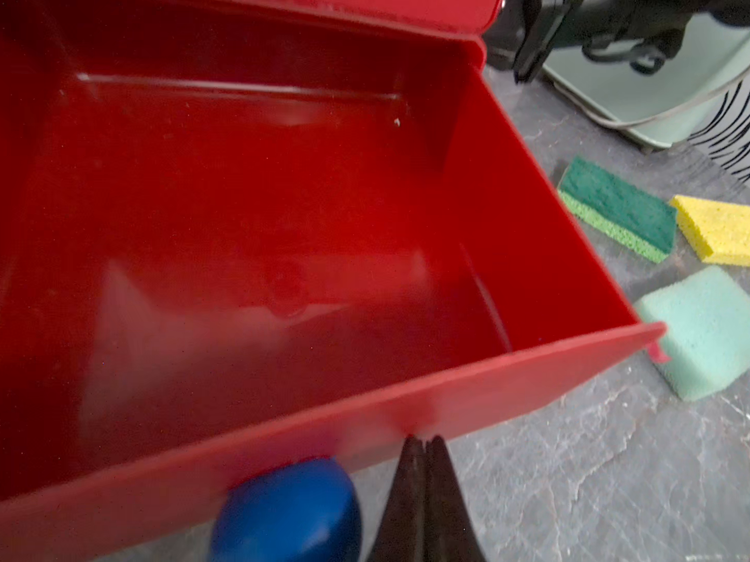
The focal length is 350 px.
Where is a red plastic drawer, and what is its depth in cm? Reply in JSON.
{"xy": [265, 258], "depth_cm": 15.6}
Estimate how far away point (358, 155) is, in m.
0.20
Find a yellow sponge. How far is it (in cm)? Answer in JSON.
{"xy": [731, 234], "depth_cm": 36.2}
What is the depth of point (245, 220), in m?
0.16
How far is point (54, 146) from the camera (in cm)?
15.6
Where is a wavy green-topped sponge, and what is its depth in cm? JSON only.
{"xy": [631, 215], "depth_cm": 33.1}
